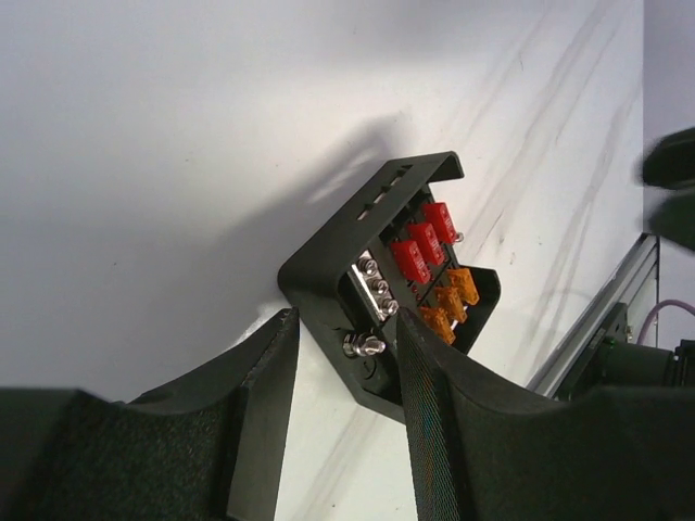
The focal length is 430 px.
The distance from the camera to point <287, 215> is 16 cm.
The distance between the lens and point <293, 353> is 14 cm.
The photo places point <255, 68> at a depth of 15 cm.
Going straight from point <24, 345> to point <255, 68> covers 11 cm.
